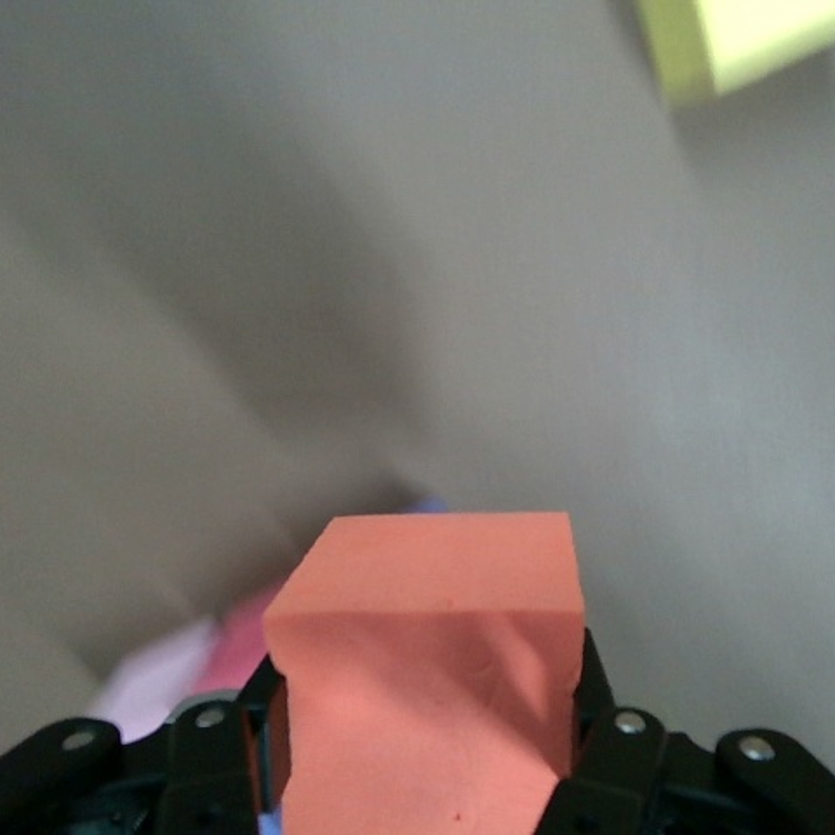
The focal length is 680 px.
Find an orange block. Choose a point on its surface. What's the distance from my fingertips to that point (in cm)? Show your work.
Where the fingertips would meet: at (438, 679), depth ≈ 16.4 cm
Orange block: at (427, 634), depth ≈ 12.7 cm
Ahead = object depth − fingertip depth = 12.7 − 16.4 = -3.7 cm
Right of the fingertips ≈ 0.0 cm
Down from the fingertips ≈ -2.3 cm
Distance = √(ahead² + right² + down²) = √((-3.7)² + 0.0² + (-2.3)²) = 4.4 cm
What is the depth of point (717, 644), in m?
0.352
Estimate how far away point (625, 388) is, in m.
0.302
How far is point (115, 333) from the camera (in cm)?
29.0
